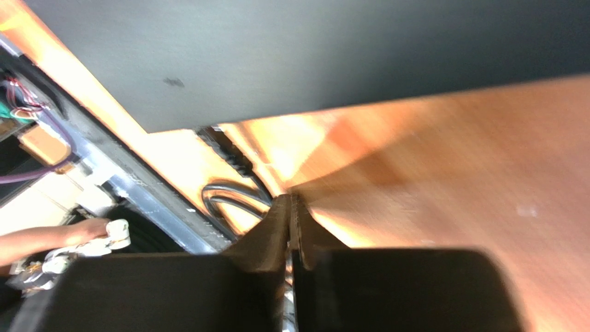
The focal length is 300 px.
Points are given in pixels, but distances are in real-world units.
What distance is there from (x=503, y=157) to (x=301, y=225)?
0.196 feet

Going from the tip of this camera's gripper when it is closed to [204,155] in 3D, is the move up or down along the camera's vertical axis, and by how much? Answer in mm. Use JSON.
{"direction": "up", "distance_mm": 24}

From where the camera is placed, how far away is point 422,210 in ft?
0.33

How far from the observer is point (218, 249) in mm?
437

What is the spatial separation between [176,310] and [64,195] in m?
4.42

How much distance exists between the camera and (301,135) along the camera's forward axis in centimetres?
11.1

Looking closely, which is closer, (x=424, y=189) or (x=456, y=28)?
(x=456, y=28)

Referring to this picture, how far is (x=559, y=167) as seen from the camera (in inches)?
2.44

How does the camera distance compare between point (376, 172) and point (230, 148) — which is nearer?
point (376, 172)

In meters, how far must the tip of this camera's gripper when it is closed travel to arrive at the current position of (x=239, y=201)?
0.08

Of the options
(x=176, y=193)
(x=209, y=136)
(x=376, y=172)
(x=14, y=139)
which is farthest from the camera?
(x=14, y=139)

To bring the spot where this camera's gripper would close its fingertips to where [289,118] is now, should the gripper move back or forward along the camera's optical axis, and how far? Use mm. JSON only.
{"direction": "back", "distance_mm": 43}

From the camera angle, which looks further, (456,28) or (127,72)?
(127,72)

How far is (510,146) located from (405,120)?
0.02 meters

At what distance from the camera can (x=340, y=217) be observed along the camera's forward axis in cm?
14.2

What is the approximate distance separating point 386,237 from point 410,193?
3.7 centimetres

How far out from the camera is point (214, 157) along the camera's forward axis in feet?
0.61

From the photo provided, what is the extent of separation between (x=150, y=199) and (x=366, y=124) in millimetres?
505

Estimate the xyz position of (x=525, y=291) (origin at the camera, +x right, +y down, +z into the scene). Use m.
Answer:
(0.078, 0.042, 0.097)

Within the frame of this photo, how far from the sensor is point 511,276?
9.7 cm

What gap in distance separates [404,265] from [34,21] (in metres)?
0.29

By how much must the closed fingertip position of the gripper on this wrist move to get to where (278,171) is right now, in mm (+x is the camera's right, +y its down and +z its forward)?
(-5, -14, -6)

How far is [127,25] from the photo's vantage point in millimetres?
83

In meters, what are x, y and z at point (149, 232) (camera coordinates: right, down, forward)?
(-0.435, 0.205, 0.904)

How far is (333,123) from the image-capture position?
0.10 metres

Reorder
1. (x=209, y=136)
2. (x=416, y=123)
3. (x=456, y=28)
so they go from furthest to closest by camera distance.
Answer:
(x=209, y=136), (x=416, y=123), (x=456, y=28)

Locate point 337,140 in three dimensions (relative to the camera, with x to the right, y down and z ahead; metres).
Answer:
(0.016, -0.008, 0.101)
